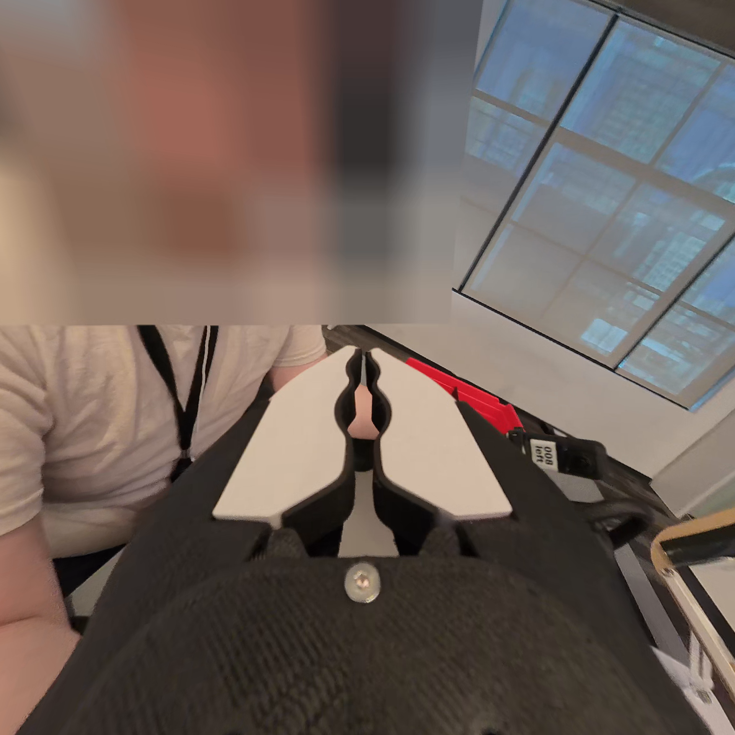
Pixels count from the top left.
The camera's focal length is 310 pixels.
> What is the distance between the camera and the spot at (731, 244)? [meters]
2.299
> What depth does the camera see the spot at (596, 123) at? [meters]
2.264
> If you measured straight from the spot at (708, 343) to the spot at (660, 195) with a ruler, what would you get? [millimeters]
1268
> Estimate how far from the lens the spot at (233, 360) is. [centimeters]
37.9
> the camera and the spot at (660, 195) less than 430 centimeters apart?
yes
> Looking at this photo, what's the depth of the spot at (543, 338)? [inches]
110.4
